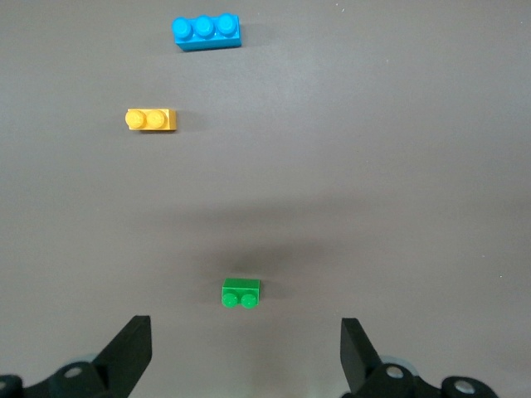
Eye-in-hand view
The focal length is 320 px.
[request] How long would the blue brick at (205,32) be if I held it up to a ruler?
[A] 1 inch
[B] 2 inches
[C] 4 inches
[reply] C
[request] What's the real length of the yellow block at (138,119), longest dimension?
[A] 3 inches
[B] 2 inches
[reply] A
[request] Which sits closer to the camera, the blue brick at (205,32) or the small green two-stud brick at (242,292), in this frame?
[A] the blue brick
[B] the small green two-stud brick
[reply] A
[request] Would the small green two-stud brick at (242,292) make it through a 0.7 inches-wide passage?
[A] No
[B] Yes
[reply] A
